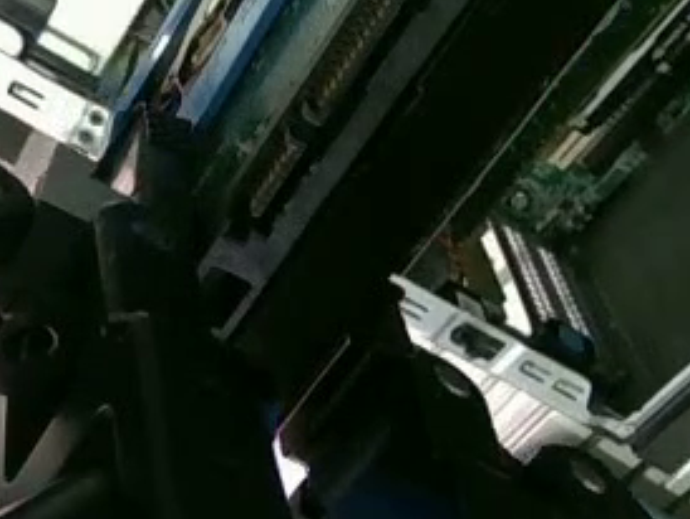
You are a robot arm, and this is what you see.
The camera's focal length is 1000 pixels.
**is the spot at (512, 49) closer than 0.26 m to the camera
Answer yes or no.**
Yes

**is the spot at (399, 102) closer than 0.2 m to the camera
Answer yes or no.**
Yes

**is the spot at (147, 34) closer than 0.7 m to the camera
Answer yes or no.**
Yes

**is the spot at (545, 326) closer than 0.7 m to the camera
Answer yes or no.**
Yes

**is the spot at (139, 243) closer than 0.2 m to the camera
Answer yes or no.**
Yes

